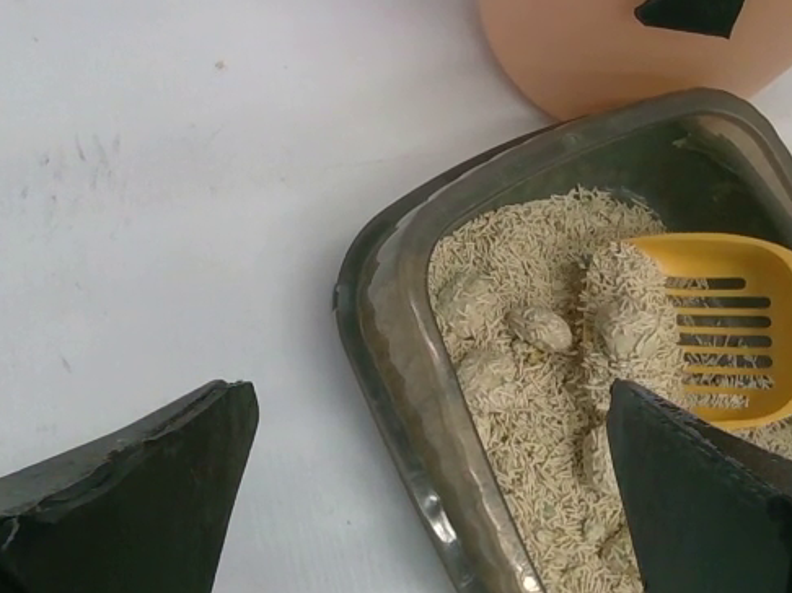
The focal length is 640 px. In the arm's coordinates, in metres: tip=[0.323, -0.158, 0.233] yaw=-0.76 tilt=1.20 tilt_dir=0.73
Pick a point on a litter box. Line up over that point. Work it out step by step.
Litter box: pixel (693, 155)
Spot straight below the gripper: (354, 468)
Gap right in the image ≈ 0.186 m
Gap up in the image ≈ 0.178 m
Image right, in the arm's axes = (cos(yaw), sin(yaw)) = (cos(-0.76), sin(-0.76)) = (0.725, -0.689)
Image up, in the arm's axes = (-sin(yaw), cos(yaw)) = (0.689, 0.725)
Move = gap right * image right + gap up * image up = 0.186 * (0.725, -0.689) + 0.178 * (0.689, 0.725) = (0.257, 0.001) m
Target = tip + move = (0.323, -0.158) + (0.257, 0.001) = (0.580, -0.157) m
Distance to move = sqrt(0.257^2 + 0.001^2) = 0.257 m
Lined up to begin with (within 0.02 m)? 0.257 >= 0.02, so no
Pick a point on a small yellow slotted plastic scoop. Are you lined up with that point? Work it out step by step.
Small yellow slotted plastic scoop: pixel (770, 333)
Spot straight below the gripper: (354, 468)
Gap right in the image ≈ 0.199 m
Gap up in the image ≈ 0.064 m
Image right, in the arm's axes = (cos(yaw), sin(yaw)) = (cos(-0.76), sin(-0.76)) = (0.725, -0.689)
Image up, in the arm's axes = (-sin(yaw), cos(yaw)) = (0.689, 0.725)
Move = gap right * image right + gap up * image up = 0.199 * (0.725, -0.689) + 0.064 * (0.689, 0.725) = (0.188, -0.091) m
Target = tip + move = (0.323, -0.158) + (0.188, -0.091) = (0.511, -0.249) m
Distance to move = sqrt(0.188^2 + (-0.091)^2) = 0.209 m
Lined up (within 0.02 m)? 0.209 >= 0.02, so no
